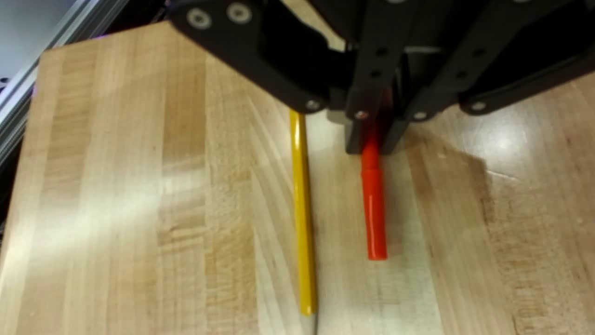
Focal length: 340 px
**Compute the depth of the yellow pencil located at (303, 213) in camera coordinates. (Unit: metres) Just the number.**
0.148

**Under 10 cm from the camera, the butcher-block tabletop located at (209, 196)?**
nope

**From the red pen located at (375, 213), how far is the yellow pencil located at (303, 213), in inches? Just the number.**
1.2

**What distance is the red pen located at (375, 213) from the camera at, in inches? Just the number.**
5.3

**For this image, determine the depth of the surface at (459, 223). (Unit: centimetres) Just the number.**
13.8

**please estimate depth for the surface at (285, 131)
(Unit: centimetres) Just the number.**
16.7

